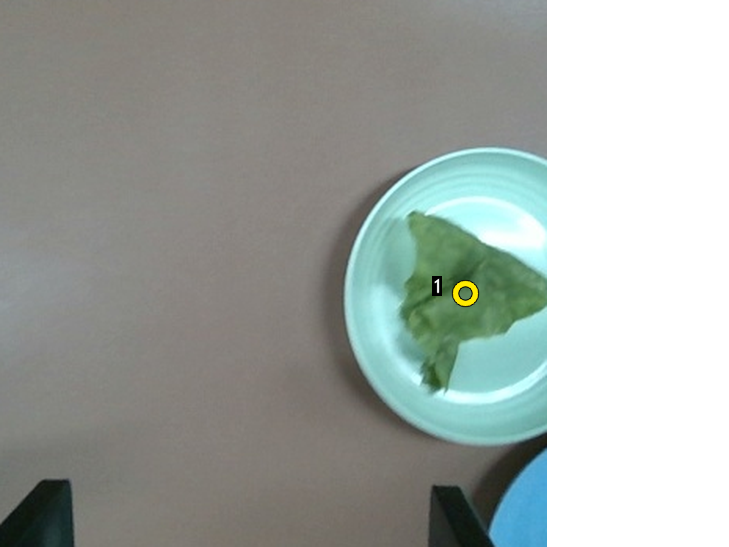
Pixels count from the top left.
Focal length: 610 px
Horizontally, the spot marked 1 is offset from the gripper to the right.
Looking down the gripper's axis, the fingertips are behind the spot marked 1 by 24.2 cm.
